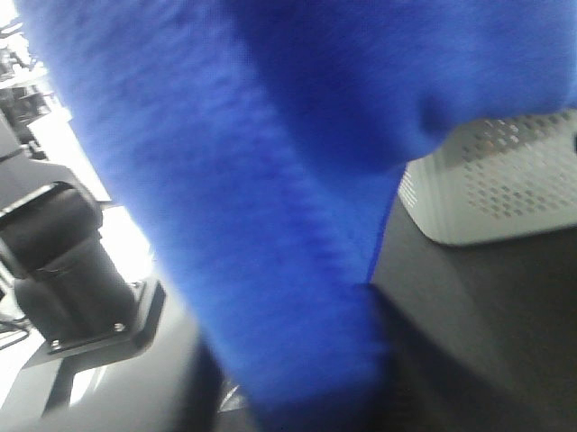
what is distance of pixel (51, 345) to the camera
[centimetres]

Approximately 43.5 centimeters.

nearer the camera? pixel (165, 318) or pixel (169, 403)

Pixel (169, 403).

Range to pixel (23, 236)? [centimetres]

Approximately 38.4 centimeters.

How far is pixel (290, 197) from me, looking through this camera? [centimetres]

Approximately 8.0 centimeters.

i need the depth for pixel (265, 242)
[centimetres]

Approximately 8.0 centimeters.

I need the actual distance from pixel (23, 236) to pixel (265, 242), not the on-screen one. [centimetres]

Approximately 37.6 centimeters.

